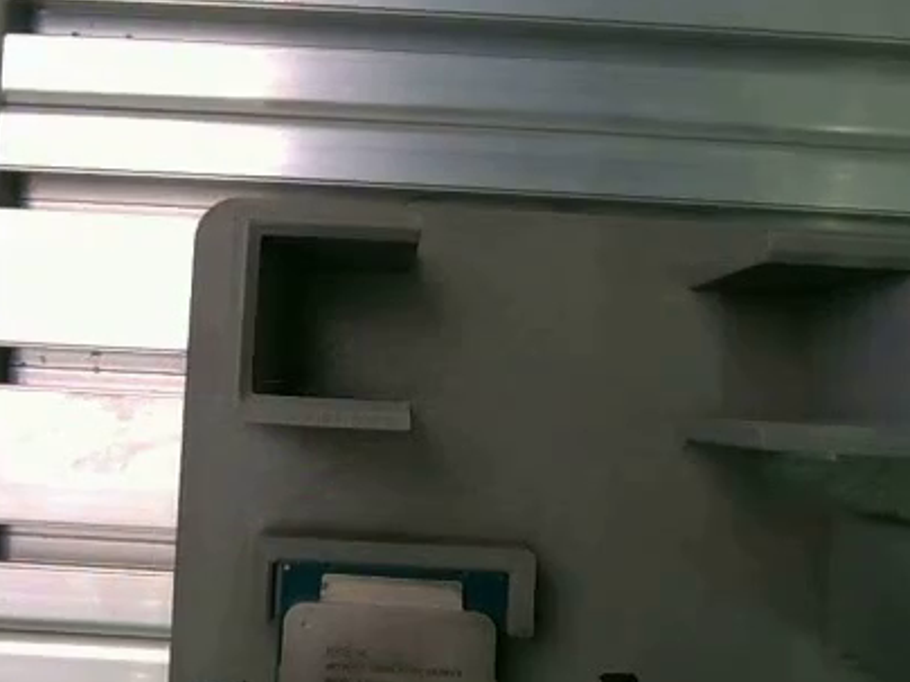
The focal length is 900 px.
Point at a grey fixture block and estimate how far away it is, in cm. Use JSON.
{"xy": [834, 322], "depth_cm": 18.2}
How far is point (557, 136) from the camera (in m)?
0.20
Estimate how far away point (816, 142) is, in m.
0.20
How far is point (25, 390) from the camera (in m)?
0.20
